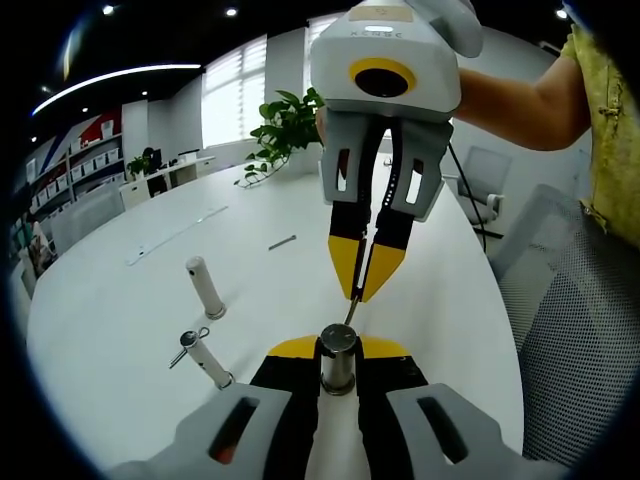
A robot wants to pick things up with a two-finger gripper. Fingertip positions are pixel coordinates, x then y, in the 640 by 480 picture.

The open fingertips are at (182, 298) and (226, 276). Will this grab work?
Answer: Yes

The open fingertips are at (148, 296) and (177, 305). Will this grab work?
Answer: No

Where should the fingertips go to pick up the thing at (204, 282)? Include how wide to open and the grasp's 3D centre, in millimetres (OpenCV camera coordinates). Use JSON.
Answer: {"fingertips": [[186, 295], [222, 278]], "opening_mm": 42, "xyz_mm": [-127, 42, 174]}

